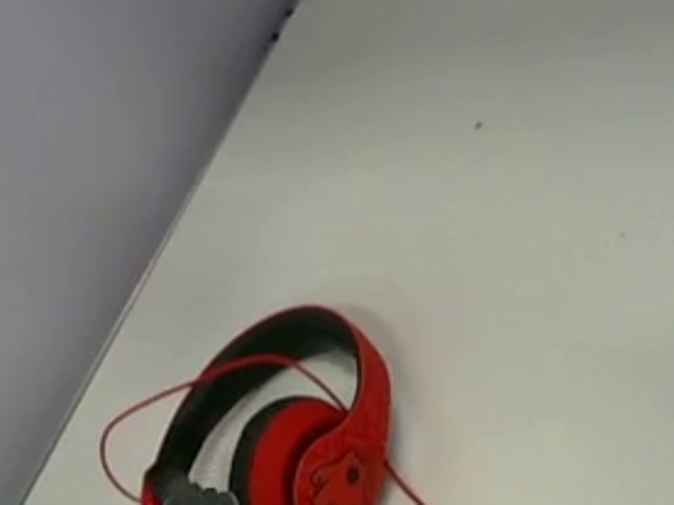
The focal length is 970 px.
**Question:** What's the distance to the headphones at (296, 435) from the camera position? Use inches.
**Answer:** 19.7 inches

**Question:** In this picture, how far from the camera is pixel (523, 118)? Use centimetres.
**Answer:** 65.8 centimetres

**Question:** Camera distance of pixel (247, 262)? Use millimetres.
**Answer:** 773 millimetres

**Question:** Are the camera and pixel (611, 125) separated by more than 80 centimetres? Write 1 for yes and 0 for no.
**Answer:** 0

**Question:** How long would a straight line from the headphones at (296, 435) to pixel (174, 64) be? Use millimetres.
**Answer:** 517 millimetres

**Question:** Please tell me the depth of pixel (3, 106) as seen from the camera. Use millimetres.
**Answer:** 821 millimetres

